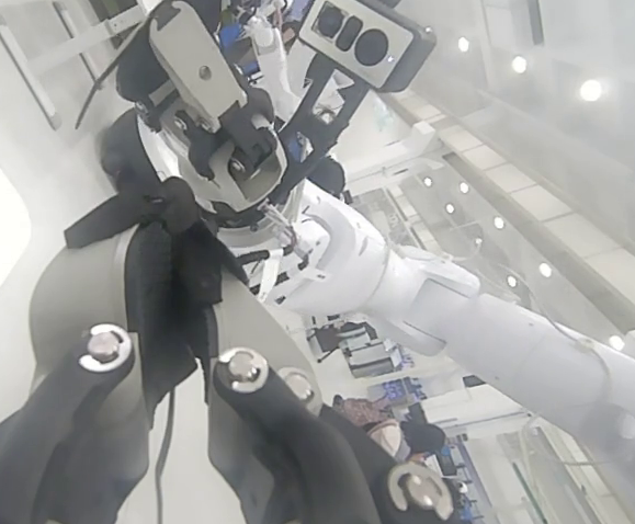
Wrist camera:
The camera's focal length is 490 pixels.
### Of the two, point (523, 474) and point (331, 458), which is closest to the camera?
point (331, 458)

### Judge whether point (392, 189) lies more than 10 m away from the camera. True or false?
false

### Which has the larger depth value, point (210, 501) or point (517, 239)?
point (517, 239)

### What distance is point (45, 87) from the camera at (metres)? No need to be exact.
1.8 m

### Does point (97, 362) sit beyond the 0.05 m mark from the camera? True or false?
true

